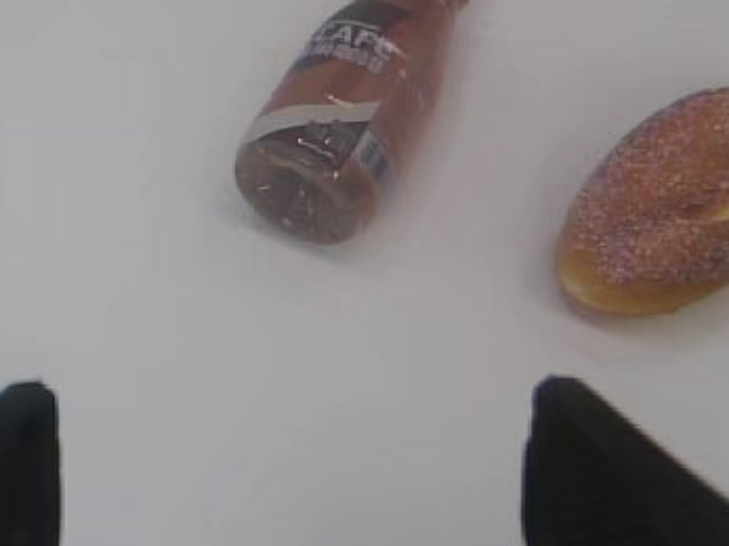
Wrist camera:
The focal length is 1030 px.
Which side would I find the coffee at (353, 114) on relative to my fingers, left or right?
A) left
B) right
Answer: B
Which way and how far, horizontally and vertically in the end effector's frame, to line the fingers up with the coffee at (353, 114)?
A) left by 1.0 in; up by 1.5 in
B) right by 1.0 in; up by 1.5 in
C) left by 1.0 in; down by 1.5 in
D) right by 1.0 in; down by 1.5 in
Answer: D
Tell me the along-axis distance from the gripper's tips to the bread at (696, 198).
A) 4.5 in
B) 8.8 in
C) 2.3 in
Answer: B
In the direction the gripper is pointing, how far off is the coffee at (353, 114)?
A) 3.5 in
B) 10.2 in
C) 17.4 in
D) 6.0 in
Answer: B
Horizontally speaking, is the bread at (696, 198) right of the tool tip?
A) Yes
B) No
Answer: A
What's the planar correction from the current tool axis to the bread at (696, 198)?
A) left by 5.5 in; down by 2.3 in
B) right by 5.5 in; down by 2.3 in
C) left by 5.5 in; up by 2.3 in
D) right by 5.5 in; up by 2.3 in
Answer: B
